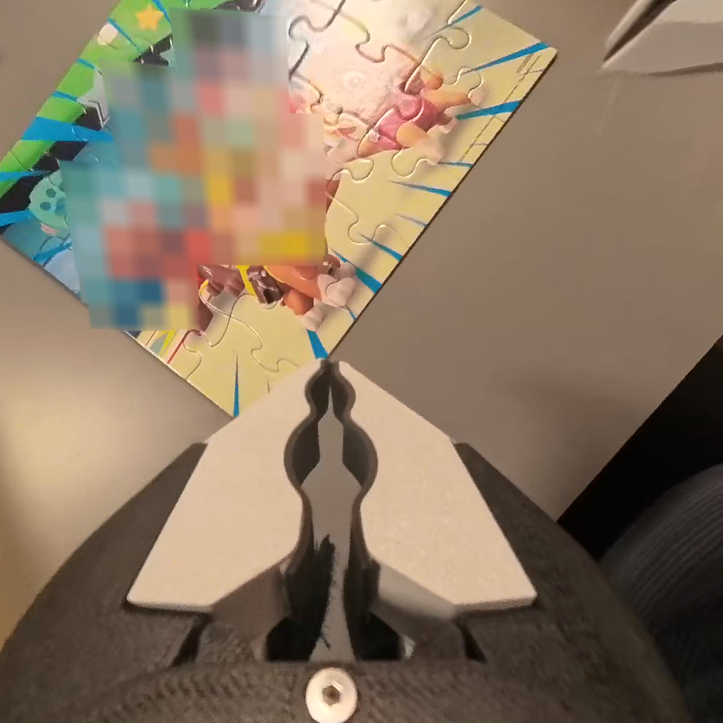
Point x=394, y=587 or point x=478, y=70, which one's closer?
Point x=394, y=587
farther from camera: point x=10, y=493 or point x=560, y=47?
Point x=560, y=47
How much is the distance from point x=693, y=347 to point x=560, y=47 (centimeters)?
17.5 cm
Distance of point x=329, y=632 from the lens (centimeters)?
20.8 cm
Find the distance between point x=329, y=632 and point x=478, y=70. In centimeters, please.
31.6 cm
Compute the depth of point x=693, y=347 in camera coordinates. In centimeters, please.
22.9 cm
